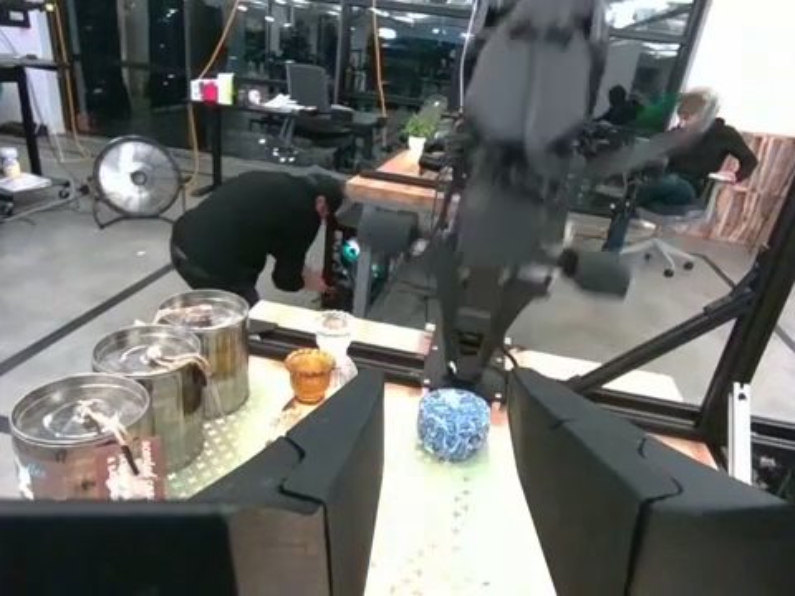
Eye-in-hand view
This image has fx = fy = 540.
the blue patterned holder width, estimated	62 mm
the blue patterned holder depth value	465 mm
